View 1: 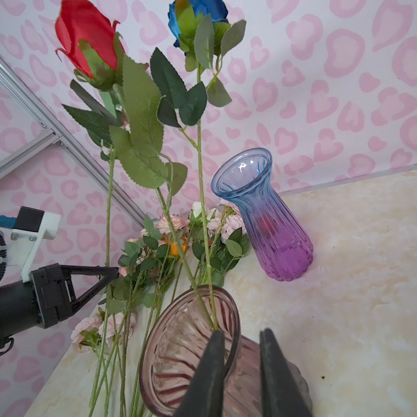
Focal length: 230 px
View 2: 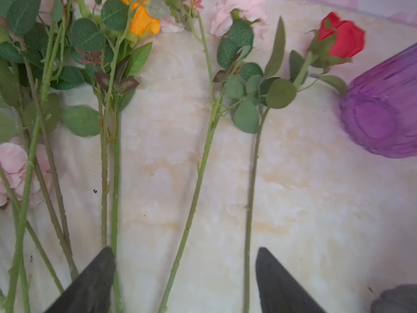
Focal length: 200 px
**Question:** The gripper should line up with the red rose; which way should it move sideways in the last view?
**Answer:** Right.

